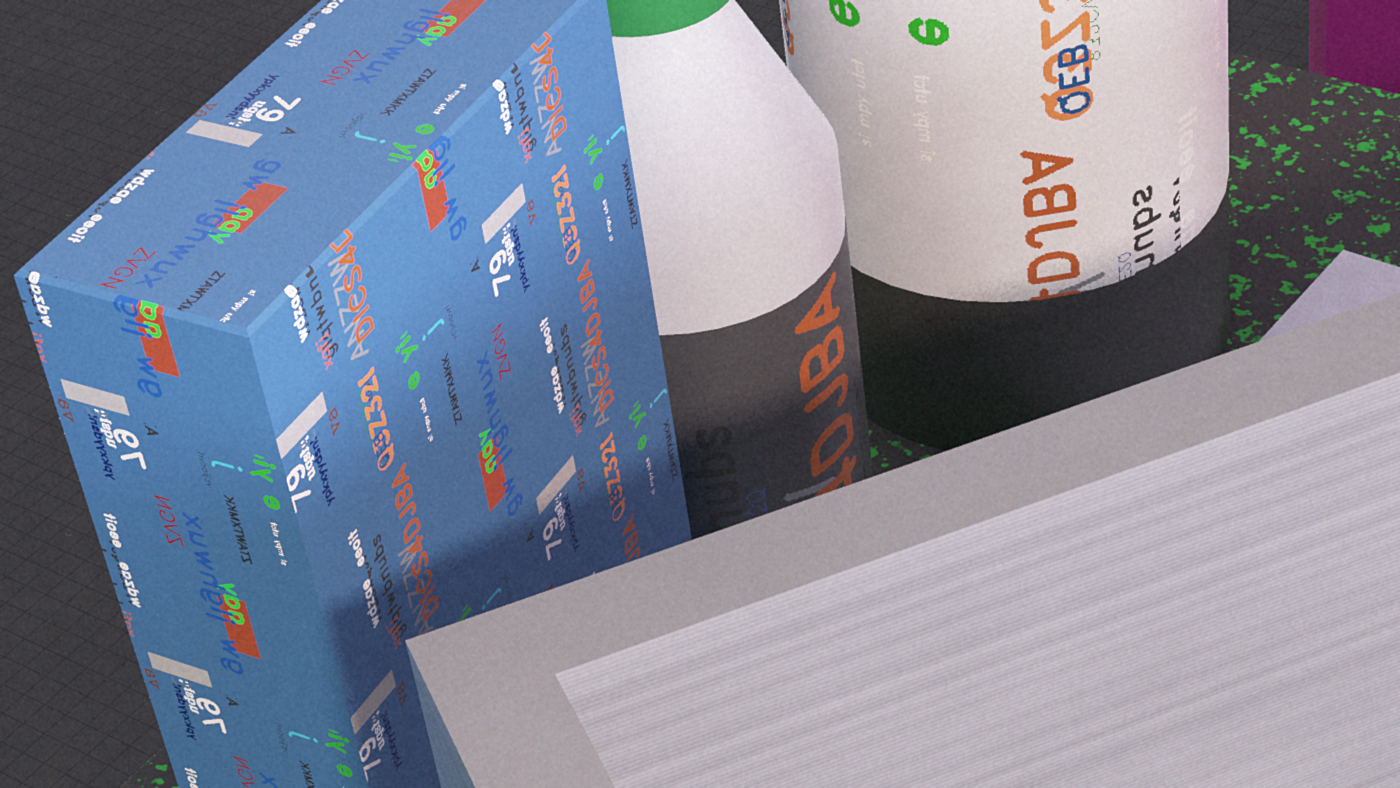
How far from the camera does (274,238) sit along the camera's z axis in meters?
0.387

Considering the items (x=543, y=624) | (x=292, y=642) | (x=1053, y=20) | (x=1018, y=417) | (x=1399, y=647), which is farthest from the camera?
(x=1018, y=417)

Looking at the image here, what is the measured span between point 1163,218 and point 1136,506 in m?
0.246

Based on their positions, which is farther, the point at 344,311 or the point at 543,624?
the point at 344,311

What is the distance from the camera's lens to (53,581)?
206.4 centimetres

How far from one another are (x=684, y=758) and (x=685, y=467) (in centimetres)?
17.9

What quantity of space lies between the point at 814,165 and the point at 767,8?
2.067 meters

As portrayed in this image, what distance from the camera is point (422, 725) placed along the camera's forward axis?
43.1cm

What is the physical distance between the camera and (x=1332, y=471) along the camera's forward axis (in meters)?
0.356

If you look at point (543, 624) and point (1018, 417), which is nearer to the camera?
point (543, 624)

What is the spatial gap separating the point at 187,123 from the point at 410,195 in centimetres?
3.7

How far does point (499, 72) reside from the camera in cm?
41.3

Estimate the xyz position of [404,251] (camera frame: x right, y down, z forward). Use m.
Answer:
(-0.040, -0.019, 0.399)

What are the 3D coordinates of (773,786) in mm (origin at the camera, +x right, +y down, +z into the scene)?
(9, 46, 350)

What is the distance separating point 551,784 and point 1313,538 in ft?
0.342

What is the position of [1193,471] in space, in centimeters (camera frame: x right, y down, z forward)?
(5.7, 0.9, 34.7)

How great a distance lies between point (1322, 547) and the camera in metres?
0.363

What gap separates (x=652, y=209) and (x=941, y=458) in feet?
0.495

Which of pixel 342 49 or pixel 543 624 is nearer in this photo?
pixel 543 624

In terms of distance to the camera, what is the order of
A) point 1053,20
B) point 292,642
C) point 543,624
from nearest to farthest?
point 543,624 → point 292,642 → point 1053,20

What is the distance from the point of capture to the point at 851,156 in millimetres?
581

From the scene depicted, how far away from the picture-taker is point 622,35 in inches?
18.92

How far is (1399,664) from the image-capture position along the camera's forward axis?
381 mm
